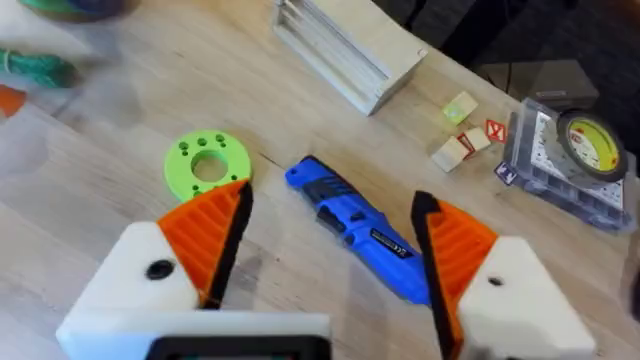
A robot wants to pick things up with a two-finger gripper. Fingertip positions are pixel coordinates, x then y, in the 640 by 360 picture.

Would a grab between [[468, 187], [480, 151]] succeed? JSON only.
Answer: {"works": false, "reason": "finger_hits_object"}

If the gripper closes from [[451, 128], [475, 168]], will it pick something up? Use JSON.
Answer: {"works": true}

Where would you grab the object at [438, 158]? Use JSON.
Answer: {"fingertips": [[455, 131], [477, 162]]}

